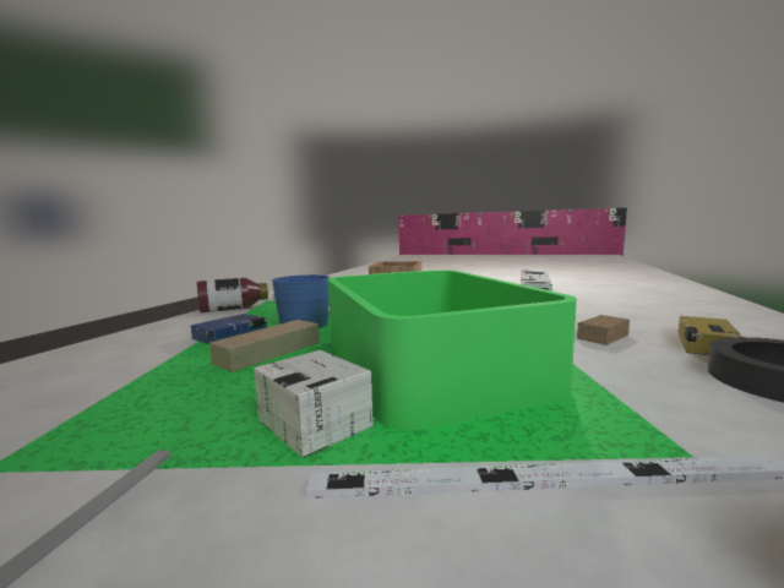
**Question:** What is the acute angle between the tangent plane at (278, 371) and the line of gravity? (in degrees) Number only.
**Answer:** 90

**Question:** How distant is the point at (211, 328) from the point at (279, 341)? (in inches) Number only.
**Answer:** 4.3

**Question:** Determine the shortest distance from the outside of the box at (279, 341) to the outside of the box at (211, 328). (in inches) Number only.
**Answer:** 2.4

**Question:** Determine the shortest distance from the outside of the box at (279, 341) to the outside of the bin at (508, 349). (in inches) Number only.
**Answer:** 0.6

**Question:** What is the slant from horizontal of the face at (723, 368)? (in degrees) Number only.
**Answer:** 90

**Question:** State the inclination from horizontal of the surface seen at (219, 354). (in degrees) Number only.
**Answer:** 90

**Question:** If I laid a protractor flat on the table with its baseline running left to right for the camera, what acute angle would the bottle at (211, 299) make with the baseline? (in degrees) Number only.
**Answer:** 24

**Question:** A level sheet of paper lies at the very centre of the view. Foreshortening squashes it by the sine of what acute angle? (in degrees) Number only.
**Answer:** 10

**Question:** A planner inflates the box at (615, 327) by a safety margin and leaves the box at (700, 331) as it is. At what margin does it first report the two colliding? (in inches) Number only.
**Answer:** 2.0

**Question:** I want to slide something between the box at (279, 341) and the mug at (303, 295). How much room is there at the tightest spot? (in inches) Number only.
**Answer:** 1.3

